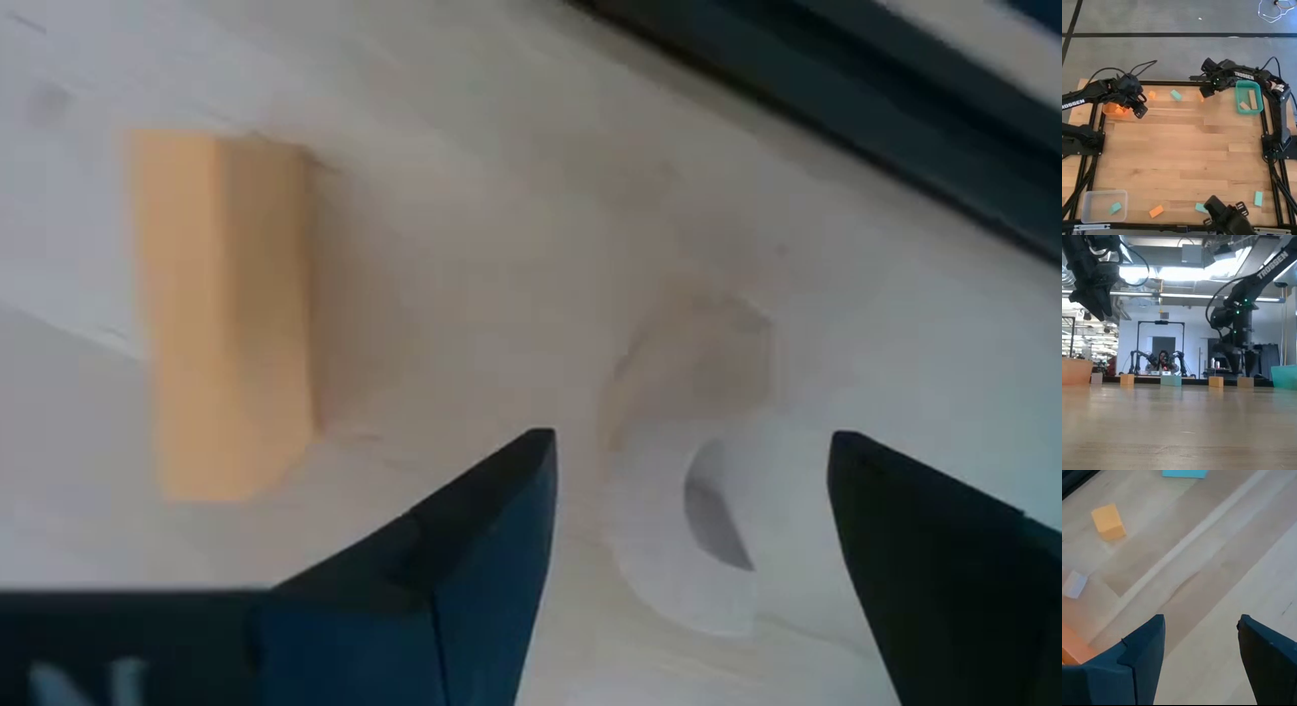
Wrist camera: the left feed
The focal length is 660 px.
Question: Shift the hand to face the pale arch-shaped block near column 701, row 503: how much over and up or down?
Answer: Adjust 0.3 inches right and 1.1 inches down.

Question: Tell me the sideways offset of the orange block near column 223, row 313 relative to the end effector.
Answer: 2.9 inches left or so.

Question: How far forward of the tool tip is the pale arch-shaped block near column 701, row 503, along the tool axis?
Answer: Roughly 1.2 inches ahead of the tips.

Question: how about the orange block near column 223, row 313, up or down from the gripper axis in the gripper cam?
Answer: In the picture, up.

